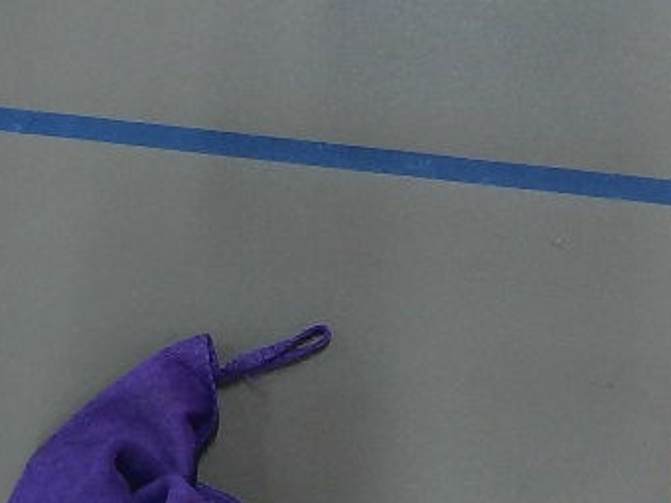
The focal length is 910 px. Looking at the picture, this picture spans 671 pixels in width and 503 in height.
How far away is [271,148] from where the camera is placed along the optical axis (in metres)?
0.376

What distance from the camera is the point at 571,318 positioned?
0.362 metres

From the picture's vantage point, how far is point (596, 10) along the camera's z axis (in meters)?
0.371

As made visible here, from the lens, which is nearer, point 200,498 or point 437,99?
point 200,498

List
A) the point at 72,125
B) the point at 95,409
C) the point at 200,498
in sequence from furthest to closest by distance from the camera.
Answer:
the point at 72,125 > the point at 95,409 > the point at 200,498

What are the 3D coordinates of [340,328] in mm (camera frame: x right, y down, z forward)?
(2, 31, 368)

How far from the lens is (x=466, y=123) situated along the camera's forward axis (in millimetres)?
371

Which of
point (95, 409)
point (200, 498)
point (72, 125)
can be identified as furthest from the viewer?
point (72, 125)

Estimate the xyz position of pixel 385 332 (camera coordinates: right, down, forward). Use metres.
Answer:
(0.020, 0.033, 0.367)

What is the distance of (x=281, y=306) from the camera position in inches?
14.60

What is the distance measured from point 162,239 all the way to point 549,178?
15.9cm

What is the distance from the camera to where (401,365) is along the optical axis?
0.365 metres

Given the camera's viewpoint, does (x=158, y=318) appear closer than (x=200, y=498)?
No

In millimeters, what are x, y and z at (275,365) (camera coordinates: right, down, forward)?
(-24, 46, 369)

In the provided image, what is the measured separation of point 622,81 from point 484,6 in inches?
2.50

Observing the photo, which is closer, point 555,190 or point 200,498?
point 200,498

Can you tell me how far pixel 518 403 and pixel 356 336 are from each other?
0.069 m

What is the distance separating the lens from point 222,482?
14.46 inches

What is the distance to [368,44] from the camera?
0.376 metres

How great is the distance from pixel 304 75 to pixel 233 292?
9.4 centimetres

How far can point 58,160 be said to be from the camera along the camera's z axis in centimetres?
38.2

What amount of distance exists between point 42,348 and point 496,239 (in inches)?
7.52

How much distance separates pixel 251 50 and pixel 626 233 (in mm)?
170
